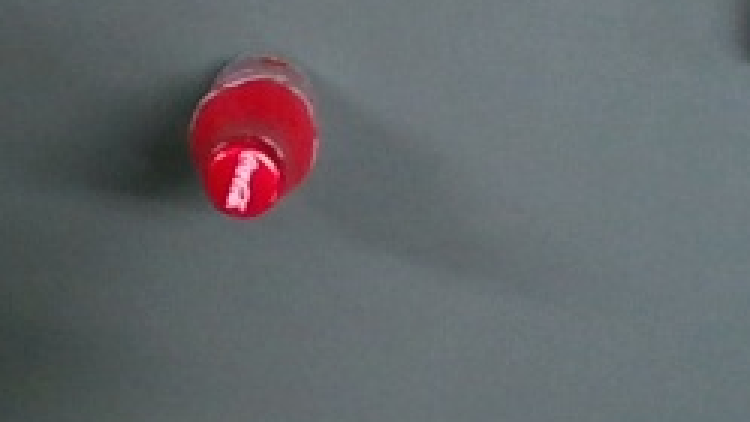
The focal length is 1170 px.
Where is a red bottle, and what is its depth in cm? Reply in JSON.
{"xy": [254, 125], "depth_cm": 43.0}
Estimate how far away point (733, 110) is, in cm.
57.0
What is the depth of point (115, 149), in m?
0.594
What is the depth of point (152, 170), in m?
0.595
